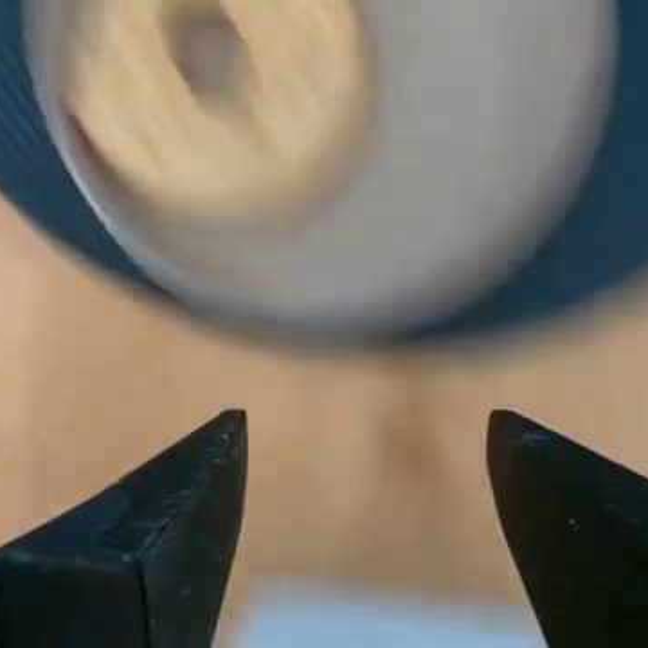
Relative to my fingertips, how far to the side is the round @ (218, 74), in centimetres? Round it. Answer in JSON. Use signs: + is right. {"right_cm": -4}
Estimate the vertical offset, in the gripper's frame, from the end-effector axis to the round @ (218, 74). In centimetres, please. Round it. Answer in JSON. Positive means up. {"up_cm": 7}
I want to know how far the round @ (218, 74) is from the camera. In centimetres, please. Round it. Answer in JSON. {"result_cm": 20}
